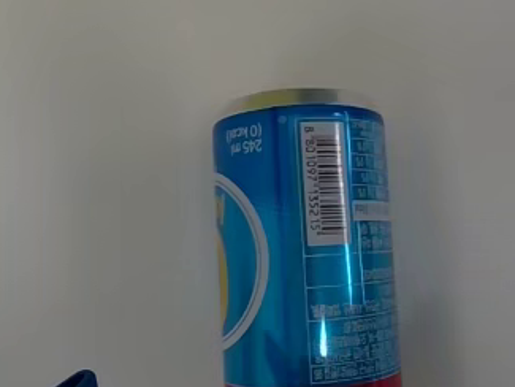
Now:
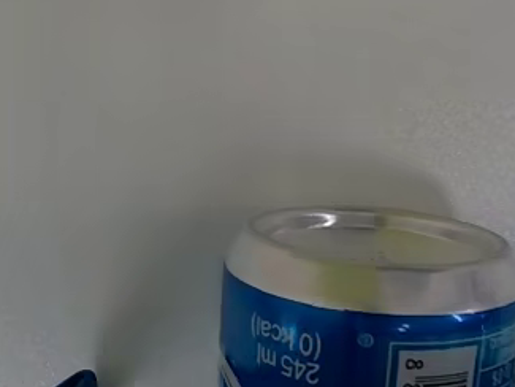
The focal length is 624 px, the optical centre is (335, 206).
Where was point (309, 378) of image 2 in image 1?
[257, 148]
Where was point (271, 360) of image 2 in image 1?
[238, 149]
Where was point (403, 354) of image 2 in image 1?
[302, 123]
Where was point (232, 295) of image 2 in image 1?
[217, 134]
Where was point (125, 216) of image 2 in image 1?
[157, 152]
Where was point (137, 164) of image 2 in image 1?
[162, 120]
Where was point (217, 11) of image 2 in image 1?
[203, 30]
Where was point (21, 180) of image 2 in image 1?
[94, 139]
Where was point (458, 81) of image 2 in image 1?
[344, 48]
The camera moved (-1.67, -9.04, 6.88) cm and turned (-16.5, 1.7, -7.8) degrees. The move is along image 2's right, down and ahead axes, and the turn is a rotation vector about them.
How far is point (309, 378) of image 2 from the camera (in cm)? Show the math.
Match in image 1: (257, 148)
Lens distortion: small
With the camera's turn undone = (257, 148) rotated by (16.5, -1.7, 7.8) degrees = (254, -56)
Parallax in y = -56 - 378 = -434 px
Pixels from centre = -56 - 206 = -262 px
Depth = (focal length * move down - pixels from centre * move ahead) / parallax = (624 * (-9.04) - (-262) * 6.88) / (-434) = (-5640.96 - (-1802.56)) / (-434) = -3838.4 / (-434) = 8.8 cm
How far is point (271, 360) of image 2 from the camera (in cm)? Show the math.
Match in image 1: (238, 149)
Lens distortion: small
With the camera's turn undone = (238, 149) rotated by (16.5, -1.7, 7.8) degrees = (233, -58)
Parallax in y = -58 - 360 = -418 px
Pixels from centre = -58 - 206 = -264 px
Depth = (focal length * move down - pixels from centre * move ahead) / parallax = (624 * (-9.04) - (-264) * 6.88) / (-418) = (-5640.96 - (-1816.32)) / (-418) = -3824.64 / (-418) = 9.1 cm
